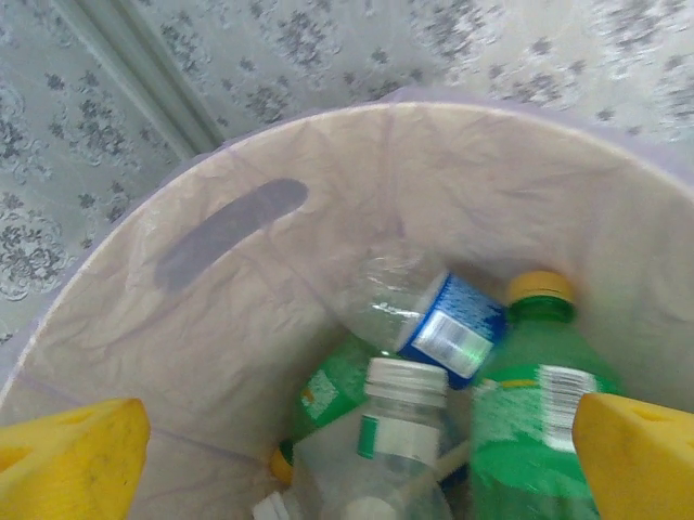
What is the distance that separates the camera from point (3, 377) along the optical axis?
0.505 feet

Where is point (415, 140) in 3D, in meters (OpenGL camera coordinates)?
(0.028, 0.053, -0.188)

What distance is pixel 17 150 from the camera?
0.278 m

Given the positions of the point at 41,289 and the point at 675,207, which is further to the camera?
the point at 41,289

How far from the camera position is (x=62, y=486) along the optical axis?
0.224ft

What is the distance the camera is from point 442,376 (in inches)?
8.27

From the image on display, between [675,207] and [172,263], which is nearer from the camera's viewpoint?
[675,207]

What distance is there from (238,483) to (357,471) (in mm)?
98

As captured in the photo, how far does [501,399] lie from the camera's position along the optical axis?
0.553 feet

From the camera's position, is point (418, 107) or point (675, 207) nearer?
point (675, 207)

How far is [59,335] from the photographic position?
16.7 cm

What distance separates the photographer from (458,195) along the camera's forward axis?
21.2 centimetres

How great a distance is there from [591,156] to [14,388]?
0.744 ft

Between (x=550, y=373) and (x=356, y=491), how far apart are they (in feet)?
0.365

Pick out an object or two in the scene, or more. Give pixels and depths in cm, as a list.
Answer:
- white-capped bottle (402, 417): 20.7 cm
- blue-labelled bottle (444, 325): 21.4 cm
- bin (358, 173): 21.1 cm

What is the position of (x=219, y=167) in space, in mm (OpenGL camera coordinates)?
(-58, 40, -184)

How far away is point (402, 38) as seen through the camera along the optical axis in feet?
1.016

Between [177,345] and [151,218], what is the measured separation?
3.04 inches
